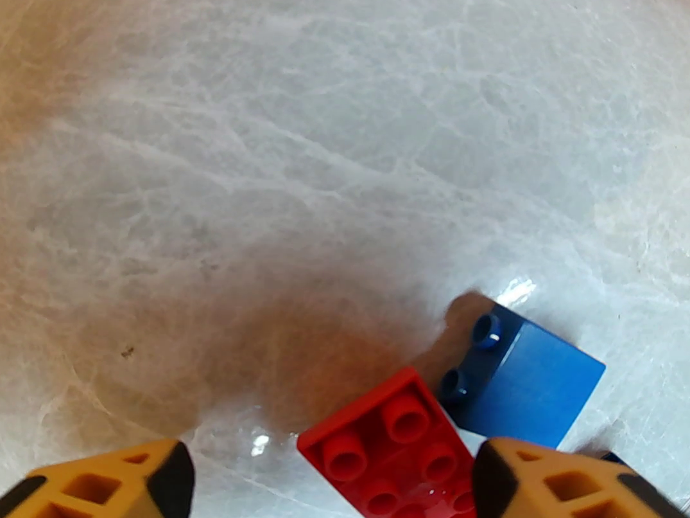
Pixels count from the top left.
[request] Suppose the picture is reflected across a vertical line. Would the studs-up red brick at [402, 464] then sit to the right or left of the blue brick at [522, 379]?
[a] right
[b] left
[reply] a
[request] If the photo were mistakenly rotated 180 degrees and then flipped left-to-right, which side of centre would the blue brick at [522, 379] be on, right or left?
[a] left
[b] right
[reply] b
